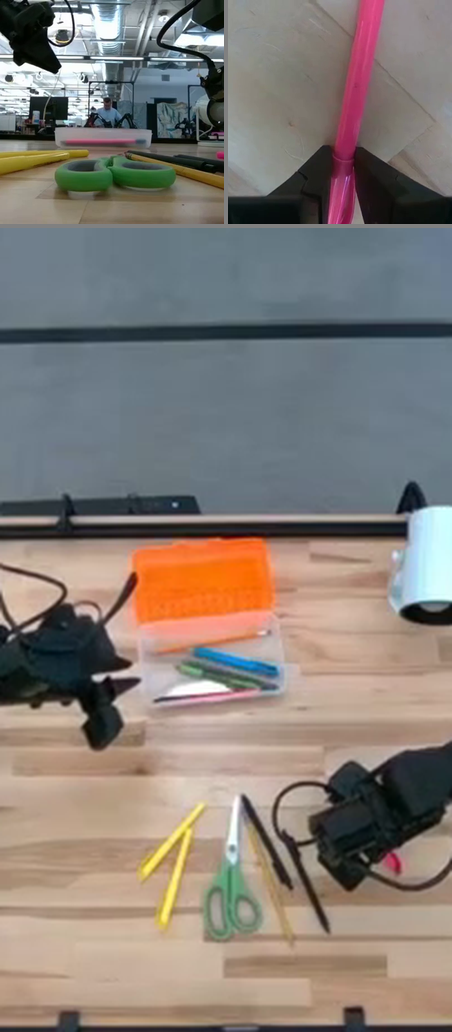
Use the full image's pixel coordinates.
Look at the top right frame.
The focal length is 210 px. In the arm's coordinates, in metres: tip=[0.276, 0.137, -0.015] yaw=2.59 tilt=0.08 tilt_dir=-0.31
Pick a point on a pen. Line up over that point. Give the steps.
Pen: at (353, 77)
Where the gripper would land: (341, 153)
Error right in the image ≈ 0.003 m
Error up in the image ≈ 0.041 m
Image right, in the arm's axes = (cos(yaw), sin(yaw)) = (cos(2.59), sin(2.59)) = (-0.852, 0.524)
Image up, in the arm's axes = (-sin(yaw), cos(yaw)) = (-0.524, -0.852)
Move = error right * image right + error up * image up = 0.003 * (-0.852, 0.524) + 0.041 * (-0.524, -0.852) = (-0.024, -0.033) m
New position = tip + move = (0.276, 0.137) + (-0.024, -0.033) = (0.252, 0.104) m
Distance to move = sqrt((-0.024)^2 + (-0.033)^2) = 0.041 m
Lined up before the move (within 0.02 m)? 0.041 >= 0.02, so no
